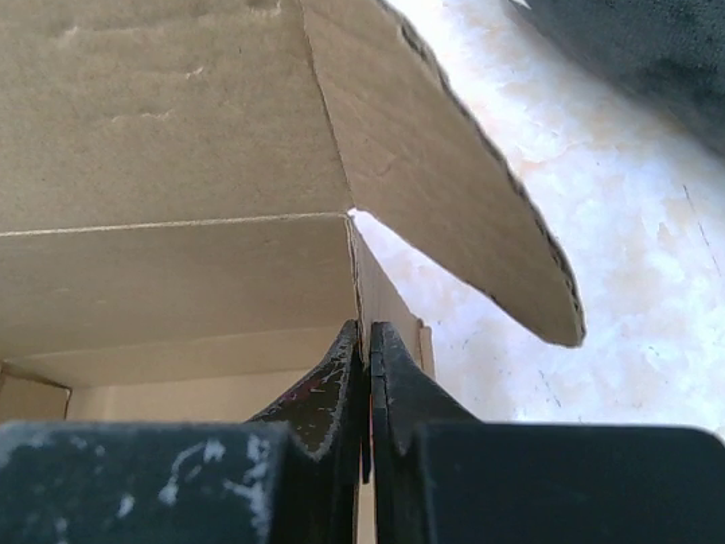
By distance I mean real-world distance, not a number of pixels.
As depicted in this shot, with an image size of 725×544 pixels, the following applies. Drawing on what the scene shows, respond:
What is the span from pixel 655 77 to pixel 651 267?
0.12m

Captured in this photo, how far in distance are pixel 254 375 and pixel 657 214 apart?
0.935 ft

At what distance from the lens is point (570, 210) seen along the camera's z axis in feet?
1.16

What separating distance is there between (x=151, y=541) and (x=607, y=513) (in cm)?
2.6

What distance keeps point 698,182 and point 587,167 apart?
0.07 meters

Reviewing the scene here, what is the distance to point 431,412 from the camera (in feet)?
0.28

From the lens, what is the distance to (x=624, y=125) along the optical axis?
37.1cm

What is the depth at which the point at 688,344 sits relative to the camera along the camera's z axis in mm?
304

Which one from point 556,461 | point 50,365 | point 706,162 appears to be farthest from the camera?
point 706,162

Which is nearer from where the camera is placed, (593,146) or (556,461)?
(556,461)

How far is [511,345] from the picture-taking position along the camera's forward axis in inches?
12.84

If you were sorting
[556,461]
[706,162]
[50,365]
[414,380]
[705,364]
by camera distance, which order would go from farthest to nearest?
1. [706,162]
2. [50,365]
3. [705,364]
4. [414,380]
5. [556,461]

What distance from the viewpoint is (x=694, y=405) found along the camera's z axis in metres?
0.29

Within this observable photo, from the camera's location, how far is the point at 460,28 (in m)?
0.44

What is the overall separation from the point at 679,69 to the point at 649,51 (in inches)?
0.73

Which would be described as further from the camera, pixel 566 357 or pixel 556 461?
pixel 566 357

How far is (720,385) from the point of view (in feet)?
0.96

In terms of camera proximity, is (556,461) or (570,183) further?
(570,183)

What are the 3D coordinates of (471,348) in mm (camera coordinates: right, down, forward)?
(69, 48, 330)

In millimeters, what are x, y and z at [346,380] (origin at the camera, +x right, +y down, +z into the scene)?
(-3, 21, 103)

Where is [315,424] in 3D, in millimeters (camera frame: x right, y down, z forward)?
(-7, 23, 81)

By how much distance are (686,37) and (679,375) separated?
183 mm

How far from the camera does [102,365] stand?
32.3 centimetres
